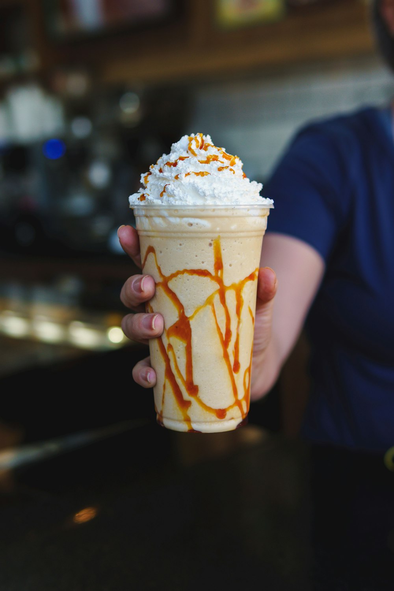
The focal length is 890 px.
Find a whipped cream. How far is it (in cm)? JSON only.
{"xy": [197, 177], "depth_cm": 60.6}
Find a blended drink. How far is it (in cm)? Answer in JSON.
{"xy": [201, 282], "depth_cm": 60.8}
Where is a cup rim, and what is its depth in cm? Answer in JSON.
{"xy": [201, 206], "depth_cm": 59.2}
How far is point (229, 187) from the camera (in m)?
0.607
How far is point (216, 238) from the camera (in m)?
0.603
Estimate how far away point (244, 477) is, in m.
0.786
